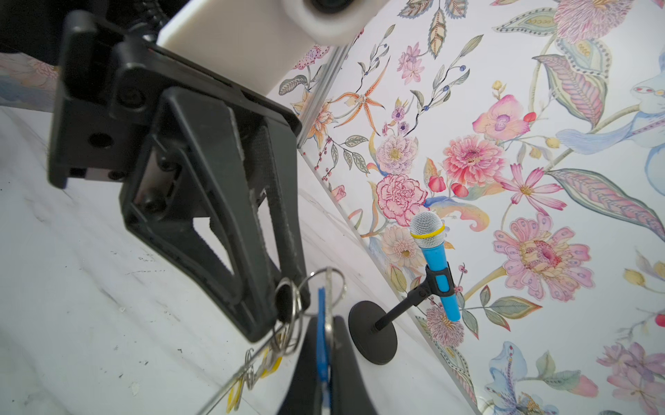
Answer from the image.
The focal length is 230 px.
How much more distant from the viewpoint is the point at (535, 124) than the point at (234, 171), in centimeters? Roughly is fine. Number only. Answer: 36
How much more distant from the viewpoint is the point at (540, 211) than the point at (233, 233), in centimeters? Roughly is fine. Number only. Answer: 37
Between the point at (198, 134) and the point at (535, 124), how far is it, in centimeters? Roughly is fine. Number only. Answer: 59
